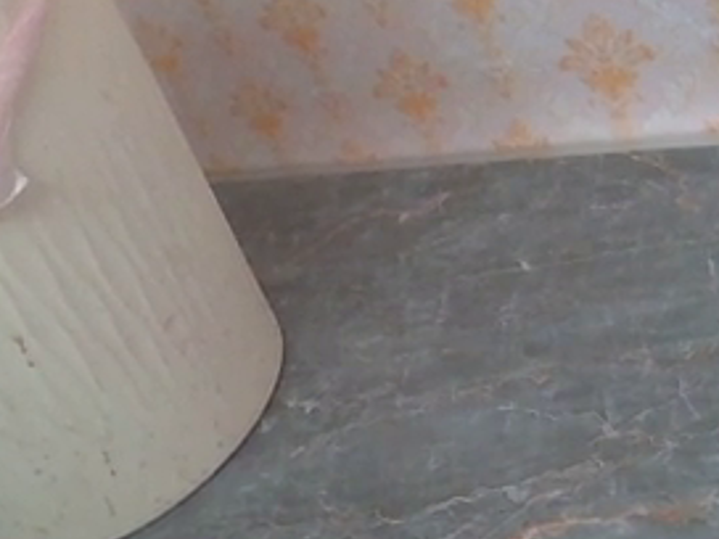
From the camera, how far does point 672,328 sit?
0.469 meters

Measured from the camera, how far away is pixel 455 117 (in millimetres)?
713

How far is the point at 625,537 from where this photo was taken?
1.266 feet

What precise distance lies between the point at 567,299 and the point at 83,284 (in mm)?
233

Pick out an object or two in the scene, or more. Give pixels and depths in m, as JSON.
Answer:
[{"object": "bin", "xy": [6, 371], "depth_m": 0.444}]

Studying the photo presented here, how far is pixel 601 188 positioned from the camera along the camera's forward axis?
585 mm

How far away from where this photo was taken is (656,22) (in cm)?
59.7

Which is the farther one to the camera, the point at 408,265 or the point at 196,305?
the point at 408,265

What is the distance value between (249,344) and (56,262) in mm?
133

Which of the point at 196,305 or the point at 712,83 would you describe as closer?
the point at 196,305

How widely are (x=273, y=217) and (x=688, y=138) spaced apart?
0.914ft

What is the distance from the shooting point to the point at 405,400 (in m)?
0.507

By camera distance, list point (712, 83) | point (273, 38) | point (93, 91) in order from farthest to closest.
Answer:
point (273, 38) > point (712, 83) > point (93, 91)

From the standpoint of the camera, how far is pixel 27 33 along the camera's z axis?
1.354 feet

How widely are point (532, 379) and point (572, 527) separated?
9.5 cm

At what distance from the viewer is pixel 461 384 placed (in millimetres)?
499

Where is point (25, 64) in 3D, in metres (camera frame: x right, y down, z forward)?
(-0.131, -0.079, 0.412)

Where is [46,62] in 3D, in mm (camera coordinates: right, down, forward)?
(-126, -82, 423)
